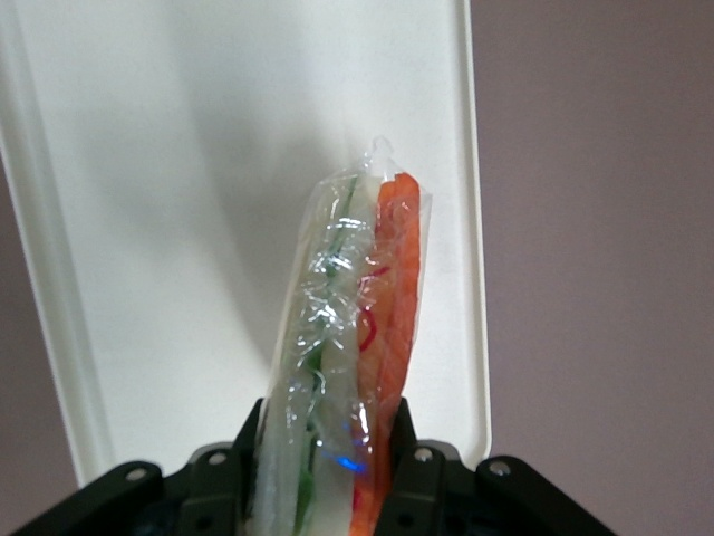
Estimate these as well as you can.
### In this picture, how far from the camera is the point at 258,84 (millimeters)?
About 248 millimeters.

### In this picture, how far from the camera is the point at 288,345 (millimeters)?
About 128 millimeters.

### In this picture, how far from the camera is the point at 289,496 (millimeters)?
About 112 millimeters.

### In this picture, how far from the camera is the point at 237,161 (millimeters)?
About 254 millimeters.

